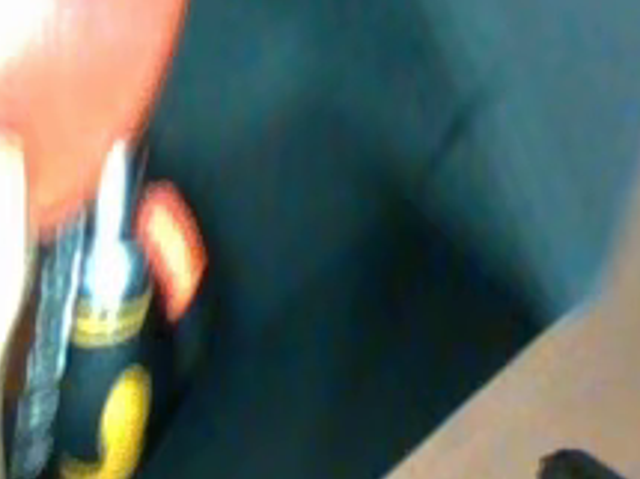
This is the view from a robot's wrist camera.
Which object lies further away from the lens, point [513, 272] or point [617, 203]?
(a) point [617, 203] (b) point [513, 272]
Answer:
(a) point [617, 203]
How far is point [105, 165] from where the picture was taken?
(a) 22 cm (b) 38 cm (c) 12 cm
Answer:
(a) 22 cm
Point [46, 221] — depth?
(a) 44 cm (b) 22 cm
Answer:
(b) 22 cm
